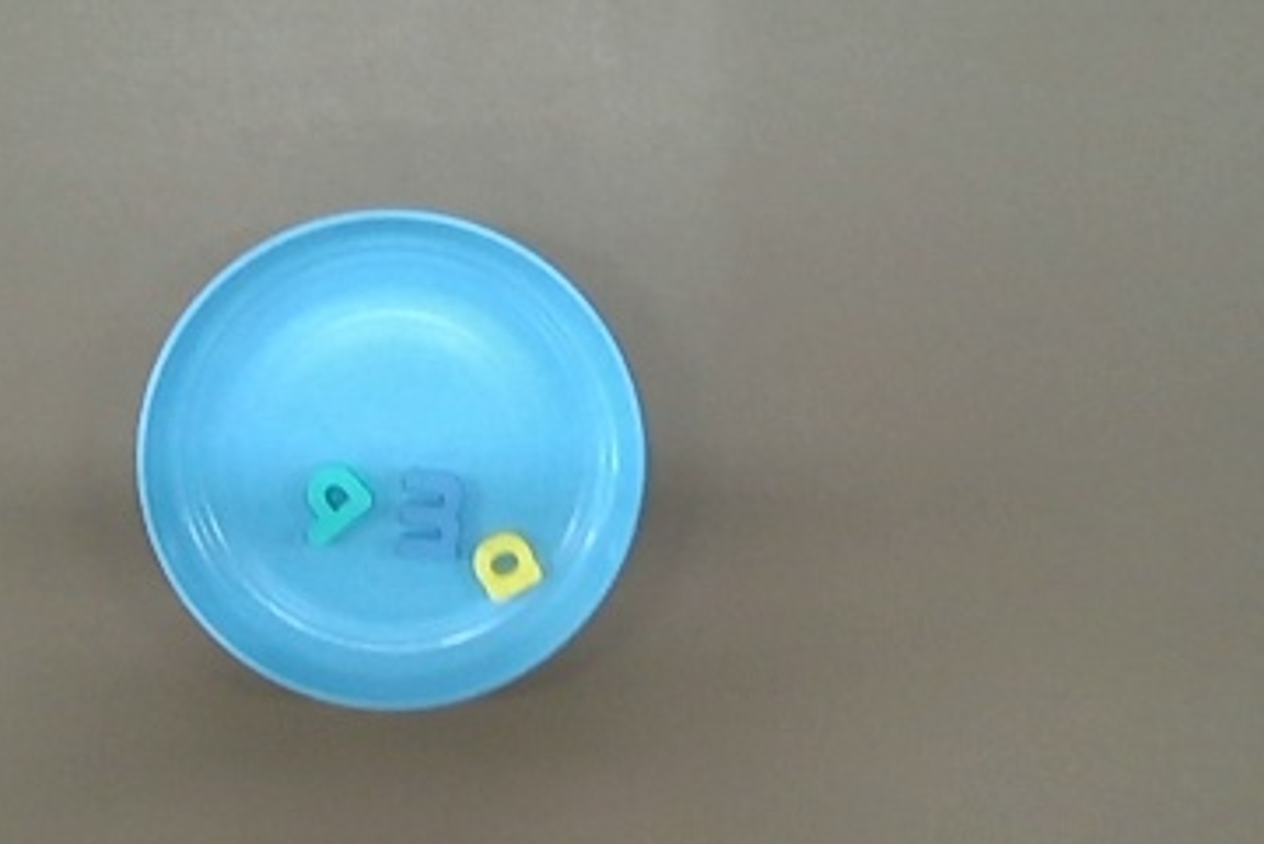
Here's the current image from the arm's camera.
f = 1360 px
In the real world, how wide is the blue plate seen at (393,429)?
19.7 cm
